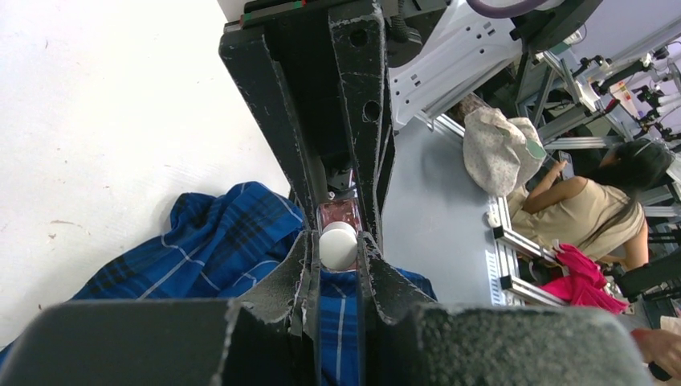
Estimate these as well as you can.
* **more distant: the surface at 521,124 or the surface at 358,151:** the surface at 521,124
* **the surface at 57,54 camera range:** 0.42 meters
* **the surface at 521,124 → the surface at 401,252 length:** 0.44 meters
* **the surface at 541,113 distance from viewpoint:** 2.41 meters
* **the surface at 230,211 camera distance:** 0.41 meters
